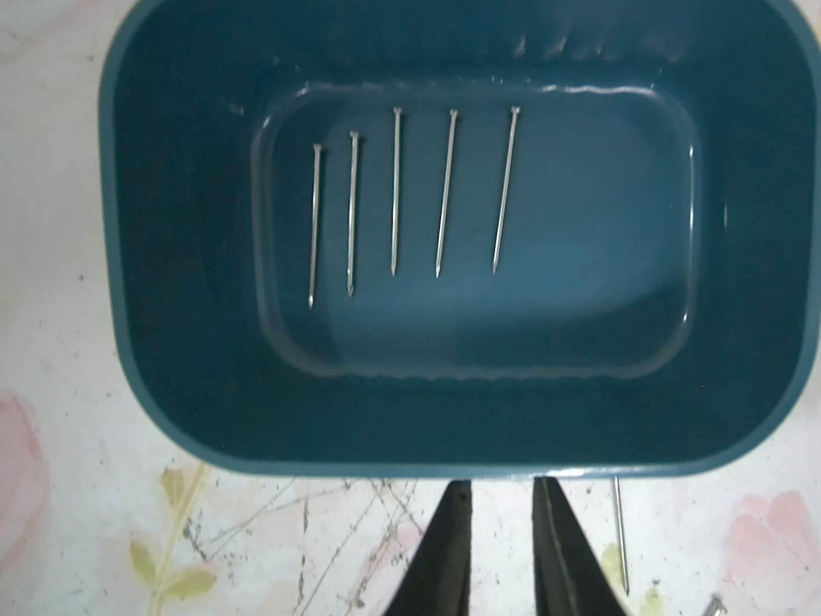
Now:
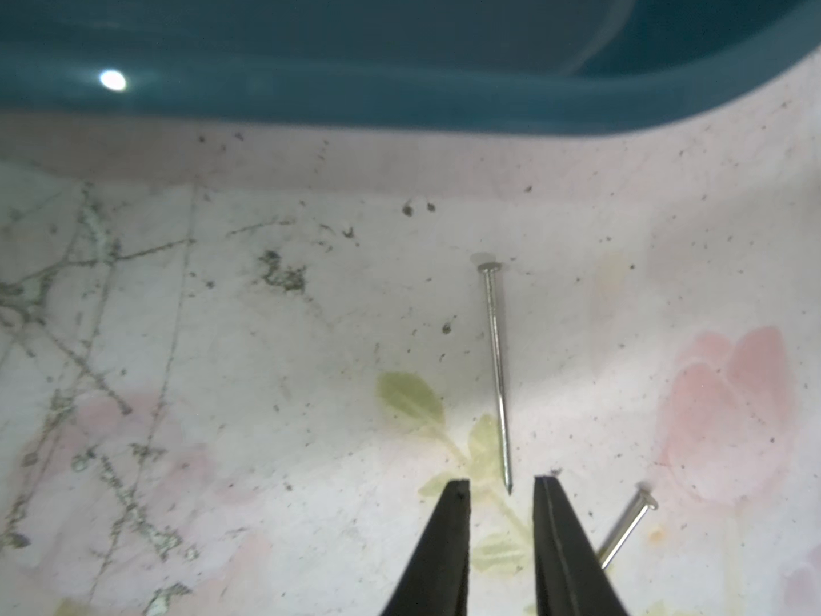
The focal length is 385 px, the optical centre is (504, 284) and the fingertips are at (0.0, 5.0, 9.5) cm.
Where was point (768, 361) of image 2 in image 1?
[795, 513]
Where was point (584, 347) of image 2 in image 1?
[670, 502]
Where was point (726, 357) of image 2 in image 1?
[765, 510]
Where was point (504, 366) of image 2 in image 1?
[621, 513]
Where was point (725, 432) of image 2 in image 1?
[771, 561]
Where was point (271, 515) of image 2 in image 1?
[486, 599]
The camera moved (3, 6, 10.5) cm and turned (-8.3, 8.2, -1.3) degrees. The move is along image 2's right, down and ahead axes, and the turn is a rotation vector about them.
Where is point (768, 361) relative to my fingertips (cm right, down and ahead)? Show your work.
Same point in image 1: (795, 513)
Lens distortion: small
With the camera's turn undone = (795, 513) rotated by (8.3, -8.2, 1.3) degrees = (697, 432)
Shift in x = 697 − 768 = -71 px
Pixels from centre = 697 − 504 = 193 px
Depth = (focal length × move right − pixels from centre × move ahead) / shift = (385 × 3 − 193 × 10.5) / (-71) = (1155 − 2026.5) / (-71) = -871.5 / (-71) = 12.3 cm
Right of the camera ≈ 8.5 cm
Down from the camera ≈ 2.3 cm
Offset = (right, down, depth) − fingertips = (8.5, 2.3, 12.3) − (0.0, 5.0, 9.5) = (8.5, -2.7, 2.8) cm
If I closed now, would that point be between the fingertips? no
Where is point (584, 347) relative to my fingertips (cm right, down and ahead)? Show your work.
Same point in image 1: (670, 502)
Lens distortion: small, but non-square pixels can throw off triangulation
Estimated depth ≈ 12.3 cm
Right of the camera = (x − centre x) × depth / focal length = (584 − 504) × 12.3 / 385 = 2.6 cm
Down from the camera = (y − centre y) × depth / focal length = (347 − 284) × 12.3 / 385 = 2.0 cm
Offset = (right, down, depth) − fingertips = (2.6, 2.0, 12.3) − (0.0, 5.0, 9.5) = (2.6, -3.0, 2.8) cm
If I closed now, would that point be between the fingertips? no
